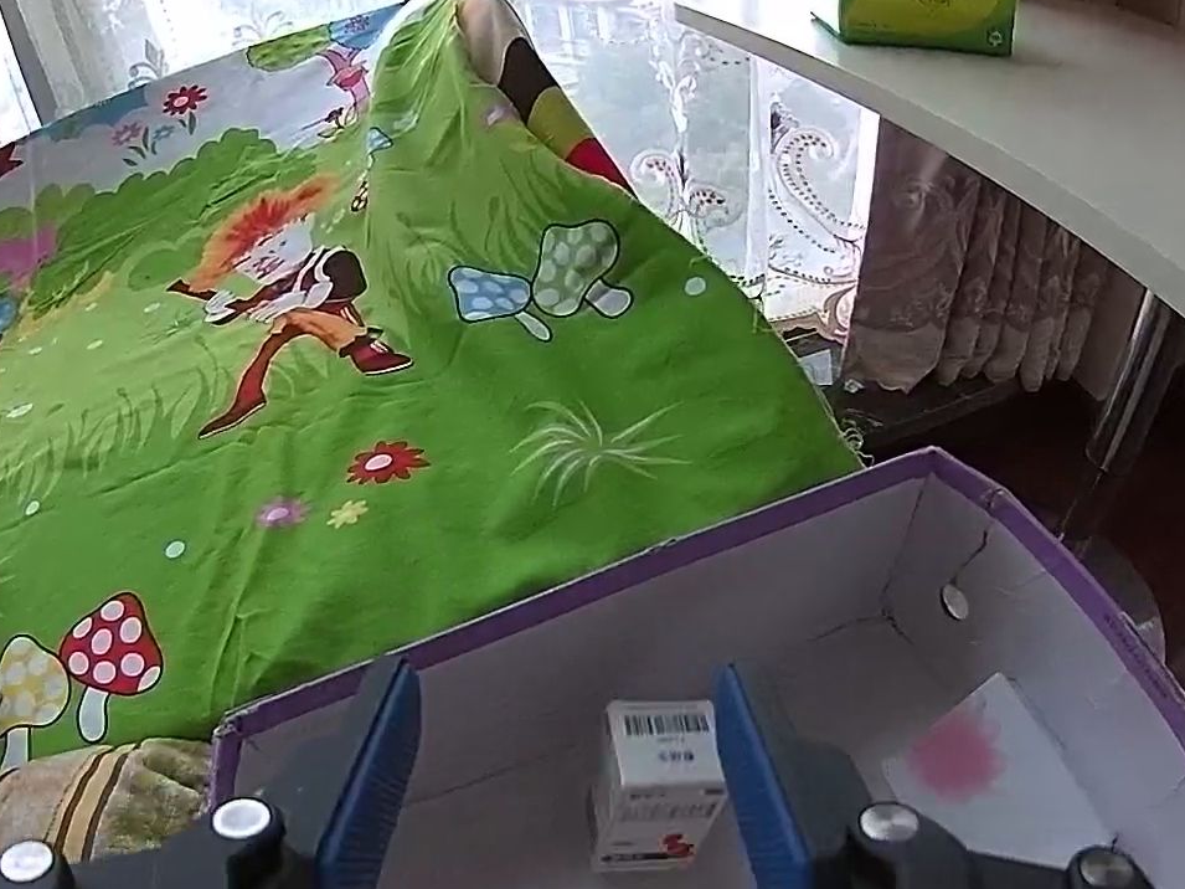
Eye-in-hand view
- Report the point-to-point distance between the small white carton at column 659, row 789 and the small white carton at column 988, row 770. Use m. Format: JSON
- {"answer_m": 0.134}
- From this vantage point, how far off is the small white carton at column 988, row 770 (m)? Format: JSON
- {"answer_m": 0.246}
